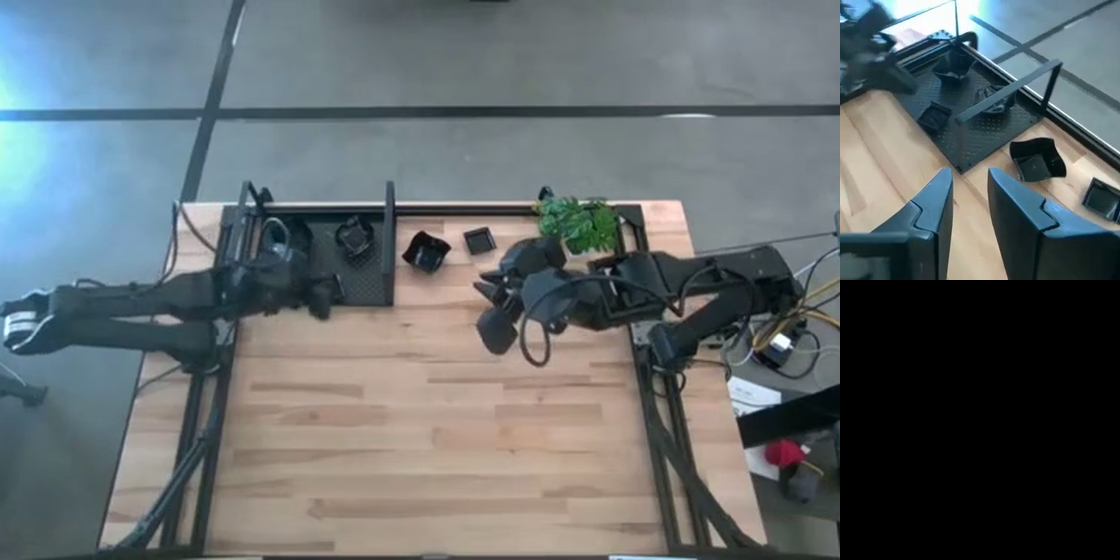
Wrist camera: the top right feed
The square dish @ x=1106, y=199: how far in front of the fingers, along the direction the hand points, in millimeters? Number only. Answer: 271
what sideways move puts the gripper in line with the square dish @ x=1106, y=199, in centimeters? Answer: right: 25.4
